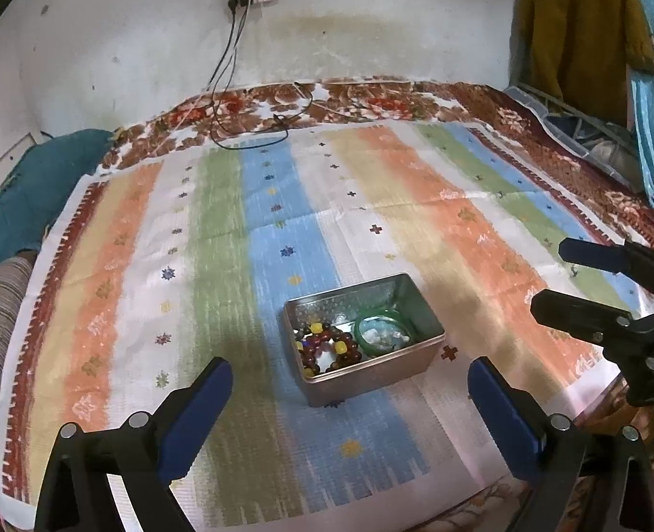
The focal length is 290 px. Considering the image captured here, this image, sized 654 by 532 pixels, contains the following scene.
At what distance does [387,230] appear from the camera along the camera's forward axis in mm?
457

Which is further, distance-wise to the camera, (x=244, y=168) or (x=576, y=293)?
(x=244, y=168)

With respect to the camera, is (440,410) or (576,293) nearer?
(440,410)

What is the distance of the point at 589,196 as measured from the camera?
58.3 centimetres

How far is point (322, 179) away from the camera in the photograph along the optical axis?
568 mm

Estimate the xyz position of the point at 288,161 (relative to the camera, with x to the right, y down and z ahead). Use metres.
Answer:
(-0.088, -0.234, 0.626)

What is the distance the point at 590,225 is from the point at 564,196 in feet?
0.390

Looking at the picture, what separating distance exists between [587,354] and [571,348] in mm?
35

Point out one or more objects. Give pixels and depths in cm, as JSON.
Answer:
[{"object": "tin box", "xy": [362, 342], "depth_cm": 31.0}]

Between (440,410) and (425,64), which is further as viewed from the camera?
(425,64)

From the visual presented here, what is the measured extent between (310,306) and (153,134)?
86.1cm

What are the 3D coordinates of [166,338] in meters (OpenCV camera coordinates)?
(-0.203, 0.088, 0.319)

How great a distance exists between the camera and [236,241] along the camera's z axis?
1.470 feet

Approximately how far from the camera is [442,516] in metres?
0.168

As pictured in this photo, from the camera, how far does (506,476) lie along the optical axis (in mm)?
183

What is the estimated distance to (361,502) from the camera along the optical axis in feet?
0.620

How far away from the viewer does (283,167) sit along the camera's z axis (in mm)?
609

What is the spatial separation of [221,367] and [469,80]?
141.7cm
